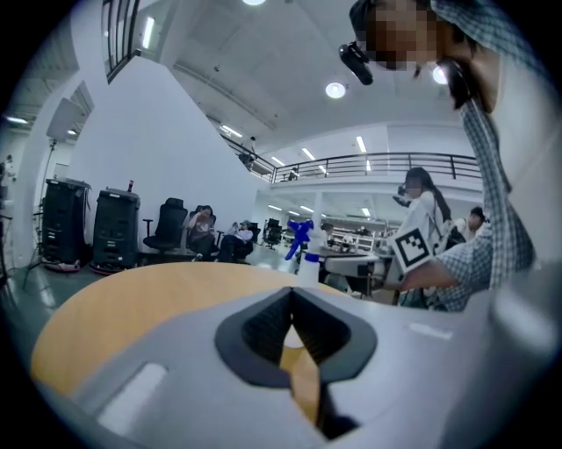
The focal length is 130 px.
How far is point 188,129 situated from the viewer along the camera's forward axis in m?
1.675

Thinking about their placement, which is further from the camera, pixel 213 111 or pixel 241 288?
pixel 213 111

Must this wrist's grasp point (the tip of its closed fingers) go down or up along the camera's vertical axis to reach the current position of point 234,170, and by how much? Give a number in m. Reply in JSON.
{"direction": "up", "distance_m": 1.151}

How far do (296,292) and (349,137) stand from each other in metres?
4.957

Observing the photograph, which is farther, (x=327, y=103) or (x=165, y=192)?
(x=327, y=103)

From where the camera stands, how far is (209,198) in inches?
88.74

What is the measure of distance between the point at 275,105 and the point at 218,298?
5329mm

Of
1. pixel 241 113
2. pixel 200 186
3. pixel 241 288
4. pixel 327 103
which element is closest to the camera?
pixel 241 288

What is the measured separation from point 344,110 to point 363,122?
2.253 feet

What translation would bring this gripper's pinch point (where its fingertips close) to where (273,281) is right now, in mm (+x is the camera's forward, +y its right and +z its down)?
(463, -53, 212)

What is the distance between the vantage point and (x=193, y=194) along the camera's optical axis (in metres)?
2.016

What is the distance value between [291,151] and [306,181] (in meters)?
2.053

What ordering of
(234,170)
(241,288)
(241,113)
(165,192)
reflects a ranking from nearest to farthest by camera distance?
(241,288) < (165,192) < (234,170) < (241,113)

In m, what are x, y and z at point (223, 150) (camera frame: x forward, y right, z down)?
(2.281, -1.176, -1.429)

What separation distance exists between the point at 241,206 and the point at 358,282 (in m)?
2.874

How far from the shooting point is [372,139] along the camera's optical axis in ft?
10.709

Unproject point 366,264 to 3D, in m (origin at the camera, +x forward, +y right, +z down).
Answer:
(0.211, 0.150, 0.075)

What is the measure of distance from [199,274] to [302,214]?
5.114 metres

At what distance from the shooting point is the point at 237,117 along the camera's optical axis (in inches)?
164.19

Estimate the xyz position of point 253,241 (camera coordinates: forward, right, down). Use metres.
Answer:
(2.673, -0.620, 0.386)

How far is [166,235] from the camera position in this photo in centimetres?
164.0

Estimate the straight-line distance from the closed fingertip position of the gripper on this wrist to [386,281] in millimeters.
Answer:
191

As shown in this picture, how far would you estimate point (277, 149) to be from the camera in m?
4.774

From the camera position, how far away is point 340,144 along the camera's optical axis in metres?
3.979

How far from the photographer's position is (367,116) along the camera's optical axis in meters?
2.693

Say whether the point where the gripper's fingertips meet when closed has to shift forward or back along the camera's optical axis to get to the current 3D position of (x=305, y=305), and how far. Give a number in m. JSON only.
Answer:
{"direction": "back", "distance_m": 0.029}

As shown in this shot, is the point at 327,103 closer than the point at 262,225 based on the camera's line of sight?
Yes
